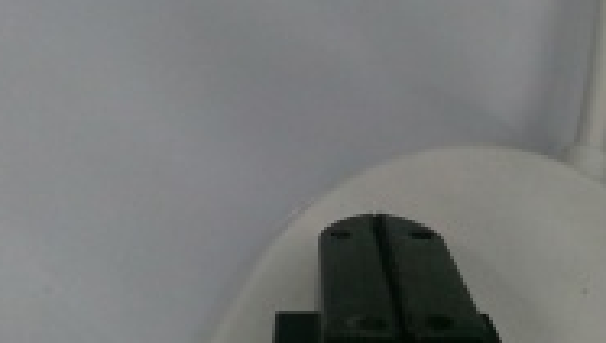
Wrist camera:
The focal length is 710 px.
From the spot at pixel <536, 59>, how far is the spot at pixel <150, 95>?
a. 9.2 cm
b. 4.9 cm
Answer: a.
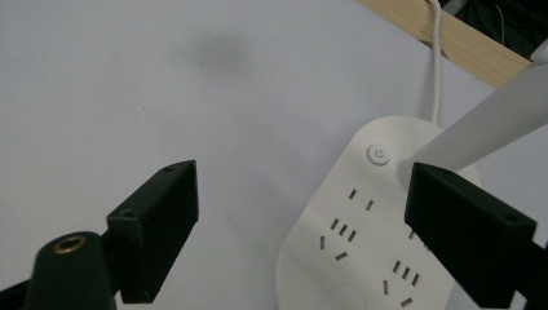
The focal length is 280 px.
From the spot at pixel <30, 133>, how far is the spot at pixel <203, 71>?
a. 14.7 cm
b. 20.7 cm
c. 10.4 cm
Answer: a.
